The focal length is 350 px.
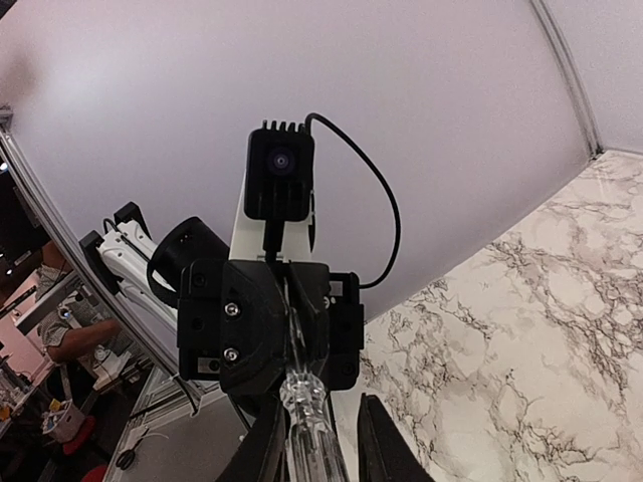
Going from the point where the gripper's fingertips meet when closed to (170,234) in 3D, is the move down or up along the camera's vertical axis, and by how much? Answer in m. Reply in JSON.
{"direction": "up", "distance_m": 0.054}

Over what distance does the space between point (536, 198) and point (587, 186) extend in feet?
0.45

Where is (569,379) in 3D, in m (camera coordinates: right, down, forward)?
(0.261, 0.143, 0.267)

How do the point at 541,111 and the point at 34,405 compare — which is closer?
the point at 541,111

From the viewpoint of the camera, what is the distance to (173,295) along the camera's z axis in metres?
0.32

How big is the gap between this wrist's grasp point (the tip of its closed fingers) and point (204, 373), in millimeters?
105

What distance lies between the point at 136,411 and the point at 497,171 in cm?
103.0

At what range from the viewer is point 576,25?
44.2 cm

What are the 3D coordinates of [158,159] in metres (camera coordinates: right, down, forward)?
(-0.263, -0.134, 0.535)

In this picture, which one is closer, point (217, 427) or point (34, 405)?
point (217, 427)

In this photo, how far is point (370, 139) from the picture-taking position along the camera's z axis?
21.96 inches

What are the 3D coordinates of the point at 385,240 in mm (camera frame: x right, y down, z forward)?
(128, 3, 612)

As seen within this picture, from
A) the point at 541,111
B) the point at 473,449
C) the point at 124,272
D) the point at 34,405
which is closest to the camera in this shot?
the point at 473,449

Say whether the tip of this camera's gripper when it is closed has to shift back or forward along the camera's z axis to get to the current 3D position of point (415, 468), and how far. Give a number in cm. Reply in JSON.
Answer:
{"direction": "back", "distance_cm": 3.6}

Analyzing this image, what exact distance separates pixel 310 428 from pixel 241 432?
50.3 cm

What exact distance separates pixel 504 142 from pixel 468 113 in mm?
97

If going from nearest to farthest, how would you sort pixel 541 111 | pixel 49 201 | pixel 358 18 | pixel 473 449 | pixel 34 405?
pixel 473 449 < pixel 358 18 < pixel 49 201 < pixel 541 111 < pixel 34 405

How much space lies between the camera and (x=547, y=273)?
40.5 cm

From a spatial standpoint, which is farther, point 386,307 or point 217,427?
point 386,307

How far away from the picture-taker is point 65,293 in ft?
2.42

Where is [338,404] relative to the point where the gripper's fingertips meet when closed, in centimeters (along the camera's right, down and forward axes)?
(3.2, 18.0, 35.3)

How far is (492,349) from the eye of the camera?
368mm

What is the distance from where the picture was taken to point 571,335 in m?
0.30

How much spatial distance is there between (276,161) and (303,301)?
88 mm

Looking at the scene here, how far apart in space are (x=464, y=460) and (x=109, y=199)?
65.1 cm

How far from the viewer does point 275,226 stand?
0.19 metres

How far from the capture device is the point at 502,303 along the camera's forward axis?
0.42 m
